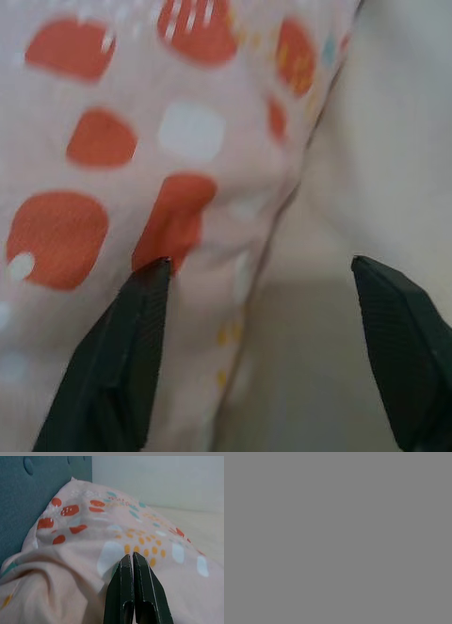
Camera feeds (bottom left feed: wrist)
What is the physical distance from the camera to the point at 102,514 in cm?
21.5

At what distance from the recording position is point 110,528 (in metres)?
0.155

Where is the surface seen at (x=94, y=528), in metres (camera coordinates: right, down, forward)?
(-0.021, -0.013, 0.158)

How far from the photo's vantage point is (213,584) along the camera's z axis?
144mm

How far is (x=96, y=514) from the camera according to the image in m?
0.216

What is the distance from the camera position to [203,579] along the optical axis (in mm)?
142

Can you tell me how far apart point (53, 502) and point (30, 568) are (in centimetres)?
19.7

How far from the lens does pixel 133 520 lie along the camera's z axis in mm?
233

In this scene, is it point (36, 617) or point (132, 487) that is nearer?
point (36, 617)

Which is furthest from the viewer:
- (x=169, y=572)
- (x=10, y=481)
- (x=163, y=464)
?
(x=163, y=464)

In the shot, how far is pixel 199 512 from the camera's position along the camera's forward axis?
0.952m

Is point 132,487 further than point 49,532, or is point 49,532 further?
point 132,487

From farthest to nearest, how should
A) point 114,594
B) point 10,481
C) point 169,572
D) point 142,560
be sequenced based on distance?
point 10,481 > point 169,572 > point 142,560 > point 114,594

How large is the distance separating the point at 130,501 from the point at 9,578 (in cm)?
28.7

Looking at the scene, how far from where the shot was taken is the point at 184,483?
872mm

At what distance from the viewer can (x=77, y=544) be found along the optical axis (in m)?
0.111

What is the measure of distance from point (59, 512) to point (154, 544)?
7.17 inches

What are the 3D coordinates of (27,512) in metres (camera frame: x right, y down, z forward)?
(-0.123, -0.040, 0.203)

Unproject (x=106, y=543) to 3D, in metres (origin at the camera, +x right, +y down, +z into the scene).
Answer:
(-0.006, 0.003, 0.121)

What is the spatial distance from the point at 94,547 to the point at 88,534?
37 millimetres

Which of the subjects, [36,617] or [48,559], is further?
[48,559]

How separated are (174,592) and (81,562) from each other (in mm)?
79

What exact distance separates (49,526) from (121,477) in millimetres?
742
